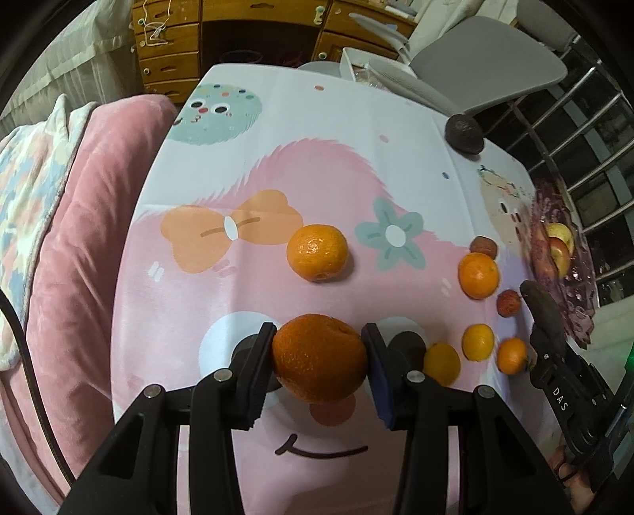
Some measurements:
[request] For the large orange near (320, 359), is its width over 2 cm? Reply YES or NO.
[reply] YES.
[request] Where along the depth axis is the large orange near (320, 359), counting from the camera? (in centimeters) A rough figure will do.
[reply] ~9 cm.
